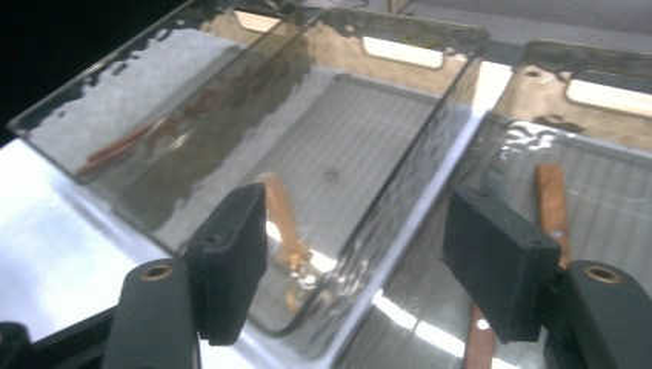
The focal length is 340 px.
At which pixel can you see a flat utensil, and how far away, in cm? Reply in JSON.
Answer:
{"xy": [555, 209], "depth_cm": 23.1}

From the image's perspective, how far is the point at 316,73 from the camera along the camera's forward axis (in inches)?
13.76

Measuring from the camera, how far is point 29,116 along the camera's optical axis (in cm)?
31.0

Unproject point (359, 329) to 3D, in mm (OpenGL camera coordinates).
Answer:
(14, -62, -142)

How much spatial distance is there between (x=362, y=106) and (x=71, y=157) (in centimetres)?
31.1

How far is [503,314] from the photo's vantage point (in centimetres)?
7.4

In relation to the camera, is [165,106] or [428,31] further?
[165,106]

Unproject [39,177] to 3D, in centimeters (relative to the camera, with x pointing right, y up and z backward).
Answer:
(-32.0, 0.8, -37.1)

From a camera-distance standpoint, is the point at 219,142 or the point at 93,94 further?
the point at 93,94

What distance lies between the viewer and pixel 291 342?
0.533 ft

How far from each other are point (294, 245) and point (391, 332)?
9.2 cm

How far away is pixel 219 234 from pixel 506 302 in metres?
0.064

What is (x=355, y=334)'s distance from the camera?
0.464 ft

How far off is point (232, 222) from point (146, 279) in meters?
0.021

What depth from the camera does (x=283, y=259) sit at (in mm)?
254

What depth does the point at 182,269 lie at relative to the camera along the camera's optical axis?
65mm

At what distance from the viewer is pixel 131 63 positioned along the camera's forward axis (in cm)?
36.7
